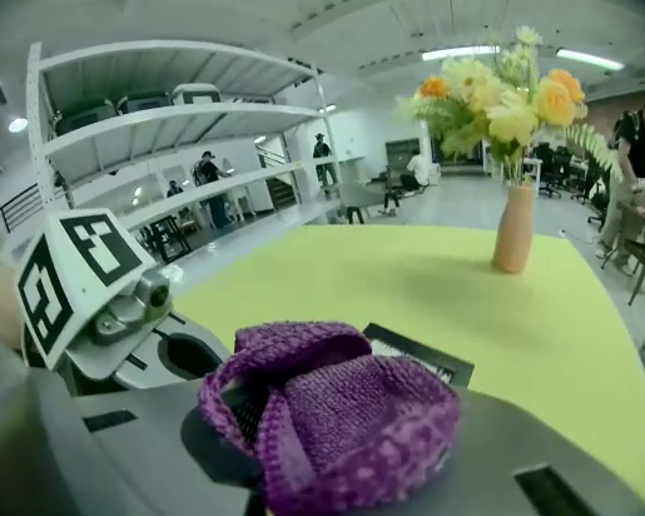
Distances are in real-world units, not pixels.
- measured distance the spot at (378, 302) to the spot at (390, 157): 17.6 feet
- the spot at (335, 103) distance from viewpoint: 14.6 feet
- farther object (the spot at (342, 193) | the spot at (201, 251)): the spot at (342, 193)
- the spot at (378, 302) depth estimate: 0.8 feet
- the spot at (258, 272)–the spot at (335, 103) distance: 19.4 feet
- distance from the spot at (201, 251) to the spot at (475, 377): 5.1 feet
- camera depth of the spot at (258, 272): 1.4 feet
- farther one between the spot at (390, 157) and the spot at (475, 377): the spot at (390, 157)
